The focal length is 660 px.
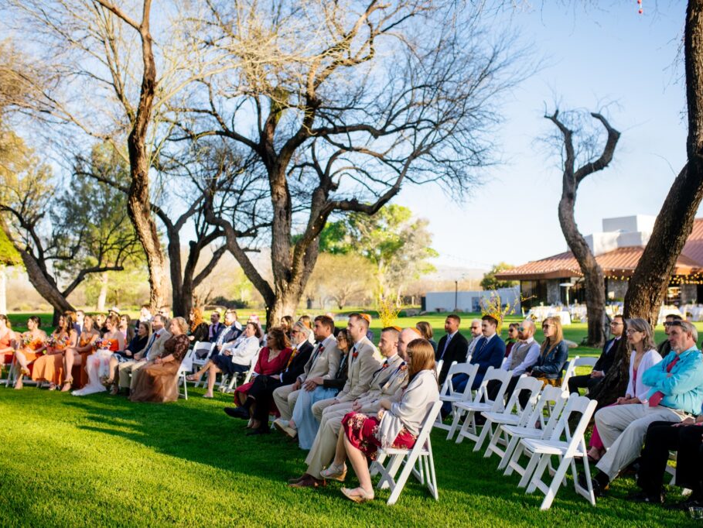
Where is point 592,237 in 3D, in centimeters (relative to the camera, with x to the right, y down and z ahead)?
(1503, -167, 4107)

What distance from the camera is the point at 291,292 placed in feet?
53.7

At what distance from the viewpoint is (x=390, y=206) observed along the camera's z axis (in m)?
58.5

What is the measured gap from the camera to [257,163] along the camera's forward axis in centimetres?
2022

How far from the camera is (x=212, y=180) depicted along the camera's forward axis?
18415 millimetres

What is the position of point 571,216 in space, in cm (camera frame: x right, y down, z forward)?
(520, -113, 1558)

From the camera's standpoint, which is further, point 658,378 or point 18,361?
point 18,361

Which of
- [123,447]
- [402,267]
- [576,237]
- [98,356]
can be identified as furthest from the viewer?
[402,267]

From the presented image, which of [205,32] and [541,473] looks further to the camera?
[205,32]

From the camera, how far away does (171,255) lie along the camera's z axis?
21012 millimetres

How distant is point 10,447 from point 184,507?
2.74m

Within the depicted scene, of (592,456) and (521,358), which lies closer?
(592,456)

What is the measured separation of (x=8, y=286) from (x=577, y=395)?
75013mm

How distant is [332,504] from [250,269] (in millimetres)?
12984

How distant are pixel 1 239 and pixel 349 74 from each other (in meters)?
11.5

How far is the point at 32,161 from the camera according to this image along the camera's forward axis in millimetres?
16628

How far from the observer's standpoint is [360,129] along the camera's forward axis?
1601 centimetres

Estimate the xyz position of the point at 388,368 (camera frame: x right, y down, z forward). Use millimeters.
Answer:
(340, 952, 6036)

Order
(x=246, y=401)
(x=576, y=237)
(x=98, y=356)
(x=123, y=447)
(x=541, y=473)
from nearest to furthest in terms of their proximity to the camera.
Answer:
(x=541, y=473)
(x=123, y=447)
(x=246, y=401)
(x=98, y=356)
(x=576, y=237)

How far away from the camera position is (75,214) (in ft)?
94.7

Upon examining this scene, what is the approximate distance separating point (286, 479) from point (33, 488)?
1947 millimetres

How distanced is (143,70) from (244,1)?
241 centimetres

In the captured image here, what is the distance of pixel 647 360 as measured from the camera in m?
5.98
